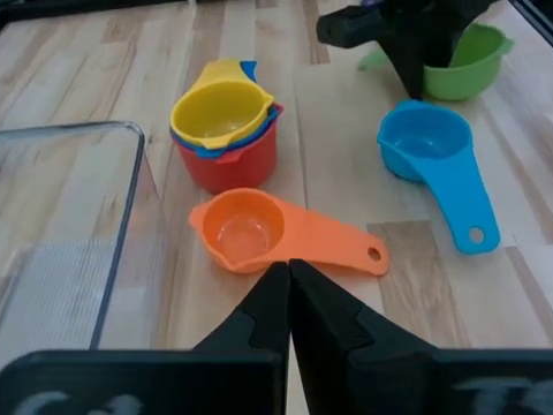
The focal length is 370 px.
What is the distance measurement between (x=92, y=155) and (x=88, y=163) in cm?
1.1

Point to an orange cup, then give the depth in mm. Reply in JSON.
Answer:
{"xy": [248, 231], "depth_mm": 276}

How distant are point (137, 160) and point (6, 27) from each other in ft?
1.834

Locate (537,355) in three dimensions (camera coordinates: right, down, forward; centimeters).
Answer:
(2.5, 1.4, 3.7)

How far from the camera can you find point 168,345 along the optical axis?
23.2 cm

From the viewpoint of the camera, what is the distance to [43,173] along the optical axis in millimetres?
339

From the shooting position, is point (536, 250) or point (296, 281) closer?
point (296, 281)

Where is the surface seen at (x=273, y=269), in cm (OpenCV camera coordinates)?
(-0.1, 1.6, 9.9)

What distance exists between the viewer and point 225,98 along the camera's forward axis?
0.301 metres

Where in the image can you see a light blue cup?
(432, 150)

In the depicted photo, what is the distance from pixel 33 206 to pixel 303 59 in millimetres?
317

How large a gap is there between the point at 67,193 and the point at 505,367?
1.160 ft

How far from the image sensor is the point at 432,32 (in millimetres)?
328

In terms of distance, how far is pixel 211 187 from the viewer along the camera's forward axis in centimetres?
29.7

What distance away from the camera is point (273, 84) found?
1.320 feet

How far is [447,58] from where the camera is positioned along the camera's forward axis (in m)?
0.341

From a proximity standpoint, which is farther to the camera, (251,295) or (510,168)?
(510,168)

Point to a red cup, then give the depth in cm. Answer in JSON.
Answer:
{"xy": [229, 172], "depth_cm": 27.9}

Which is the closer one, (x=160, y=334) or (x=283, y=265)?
(x=283, y=265)

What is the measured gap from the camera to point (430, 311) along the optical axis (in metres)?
0.237
